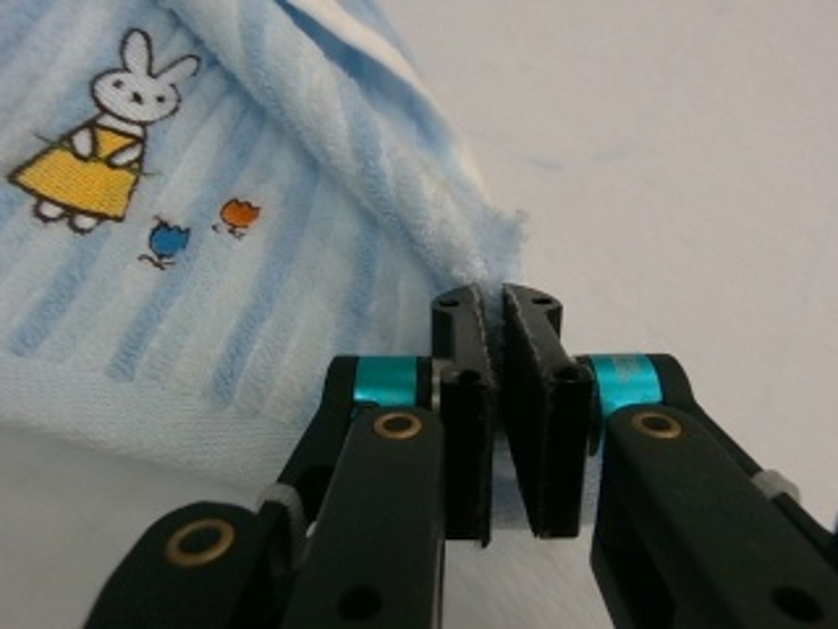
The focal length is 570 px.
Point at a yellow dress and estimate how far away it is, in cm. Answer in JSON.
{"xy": [82, 184], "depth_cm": 15.1}
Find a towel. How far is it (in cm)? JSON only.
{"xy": [187, 213], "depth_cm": 15.3}
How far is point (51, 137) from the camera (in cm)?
15.8
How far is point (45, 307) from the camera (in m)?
0.128
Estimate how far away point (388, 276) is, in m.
0.150
